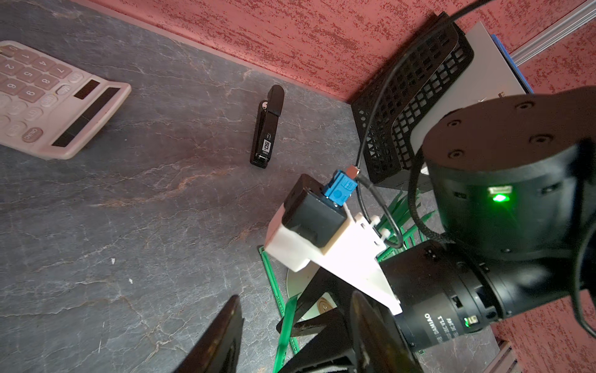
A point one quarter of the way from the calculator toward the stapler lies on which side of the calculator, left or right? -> right
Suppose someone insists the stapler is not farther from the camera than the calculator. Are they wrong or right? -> wrong
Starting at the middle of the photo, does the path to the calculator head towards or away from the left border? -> towards
